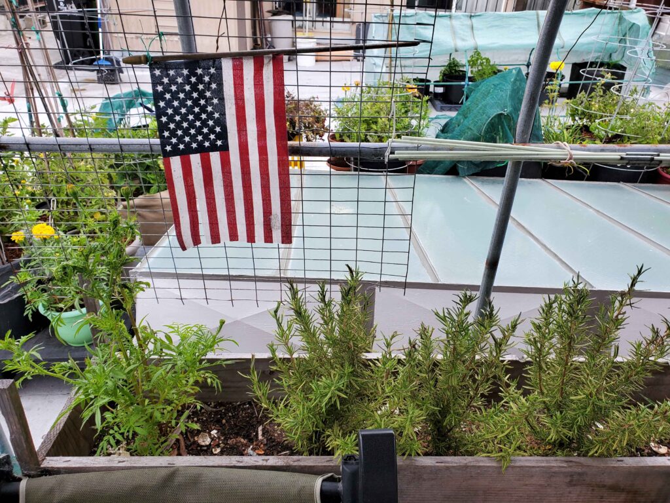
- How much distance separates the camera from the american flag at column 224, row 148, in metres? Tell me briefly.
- Maybe 1.38m.
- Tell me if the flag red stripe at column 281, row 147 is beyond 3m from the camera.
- no
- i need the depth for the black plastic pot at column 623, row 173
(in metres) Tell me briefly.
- It's about 2.63m away.
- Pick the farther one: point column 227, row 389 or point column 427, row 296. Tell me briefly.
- I think point column 427, row 296.
